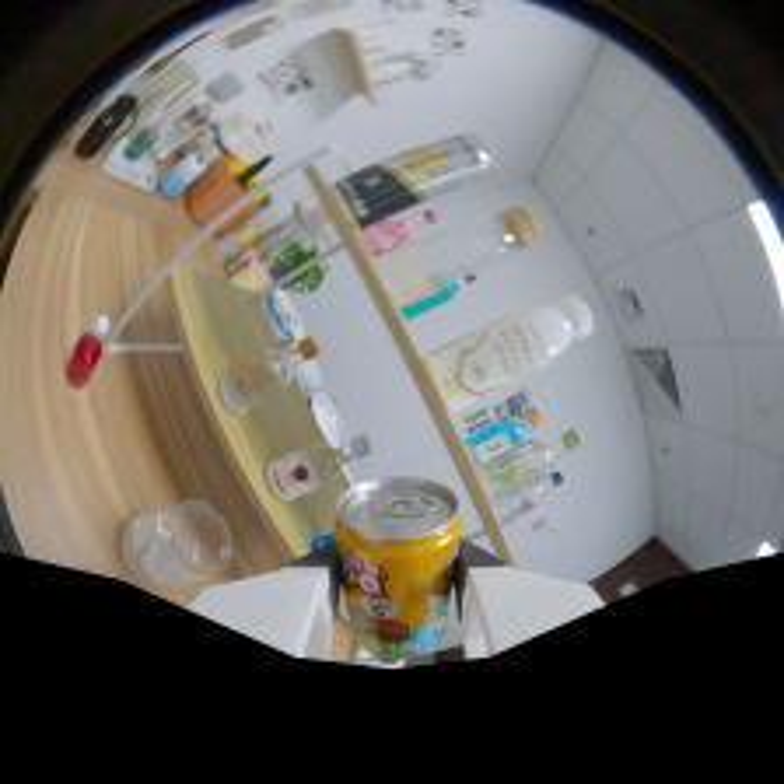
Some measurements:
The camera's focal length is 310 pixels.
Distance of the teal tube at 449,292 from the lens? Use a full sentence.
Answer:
From where the picture was taken, the teal tube at 449,292 is about 0.330 m away.
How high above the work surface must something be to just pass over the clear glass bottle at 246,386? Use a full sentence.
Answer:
The top of the clear glass bottle at 246,386 is 0.249 m above the work surface.
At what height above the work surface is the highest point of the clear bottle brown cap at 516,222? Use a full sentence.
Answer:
Measured up from the work surface, the highest point of the clear bottle brown cap at 516,222 is at 0.467 m.
